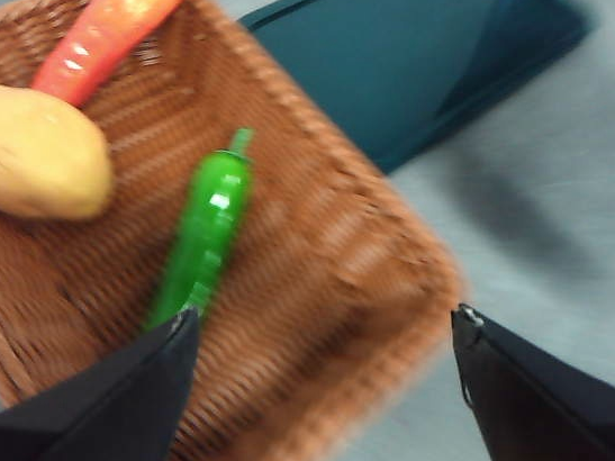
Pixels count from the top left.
Calculate the distance from the wicker basket at x=331, y=229 to point x=534, y=208. -> 0.146 m
Would you say point x=183, y=139 sits under 0.46 m away from the camera? (Y/N) -> Y
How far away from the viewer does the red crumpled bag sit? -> I don't see a red crumpled bag.
Point to the glossy green pepper. -> x=201, y=237
Find the round yellow fruit. Give the pixel, then the depth in m. -> x=28, y=162, 0.265 m
